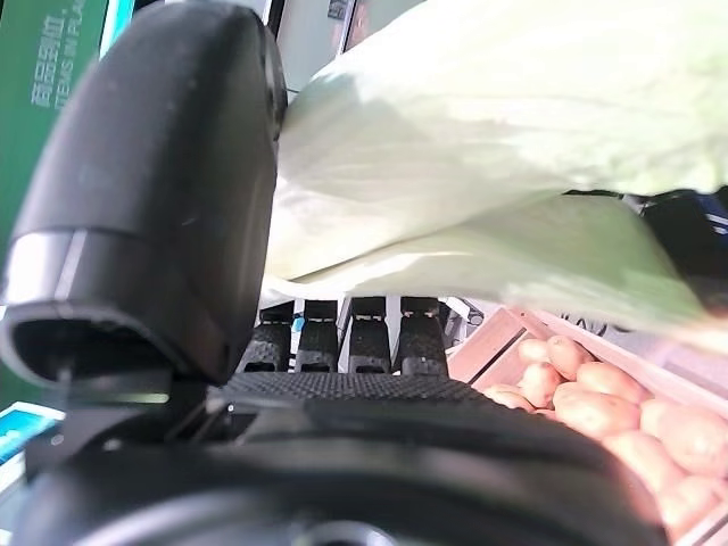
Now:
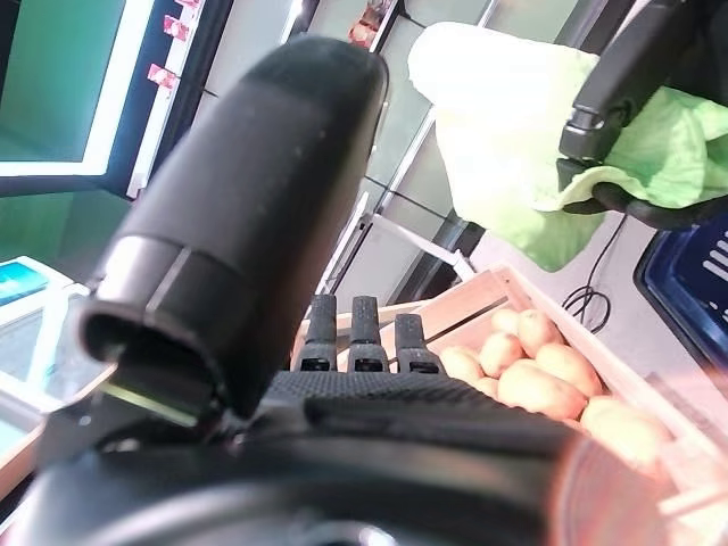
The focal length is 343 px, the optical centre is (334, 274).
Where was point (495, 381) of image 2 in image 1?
[547, 410]
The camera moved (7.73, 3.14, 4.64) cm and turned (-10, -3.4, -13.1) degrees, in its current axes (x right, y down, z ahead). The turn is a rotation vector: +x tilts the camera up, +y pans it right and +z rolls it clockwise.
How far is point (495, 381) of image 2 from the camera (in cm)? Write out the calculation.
In image 1: (547, 410)
Lens distortion: small
With the camera's turn undone = (547, 410) rotated by (10, 3.4, 13.1) degrees = (532, 393)
Disparity in x = 532 - 495 = 37 px
Pixels from centre = 532 - 334 = 198 px
Depth = (focal length * move right - pixels from centre * move ahead) / disparity = (343 * 7.73 - 198 * 4.64) / 37 = (2651.39 - 918.72) / 37 = 1732.67 / 37 = 46.8 cm
